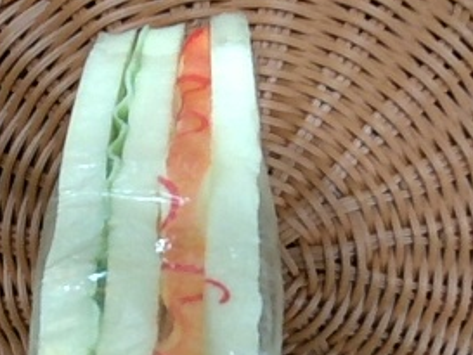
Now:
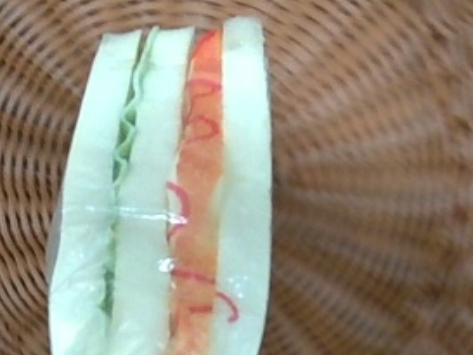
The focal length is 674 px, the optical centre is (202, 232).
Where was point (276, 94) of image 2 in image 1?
[354, 157]
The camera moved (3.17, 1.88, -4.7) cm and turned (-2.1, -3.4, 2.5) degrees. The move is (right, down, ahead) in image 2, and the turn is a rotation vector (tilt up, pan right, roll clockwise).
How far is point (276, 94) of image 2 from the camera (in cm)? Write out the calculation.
In image 1: (354, 157)
Lens distortion: small
With the camera's turn undone = (354, 157) rotated by (2.1, 3.4, -2.5) degrees = (393, 123)
Parallax in x = 393 − 276 = 117 px
Pixels from centre = 393 − 202 = 191 px
Depth = (focal length × move right − pixels from centre × move ahead) ÷ parallax = (674 × 3.17 − 191 × (-4.7)) ÷ 117 = (2136.58 − (-897.7)) ÷ 117 = 3034.28 ÷ 117 = 25.9 cm
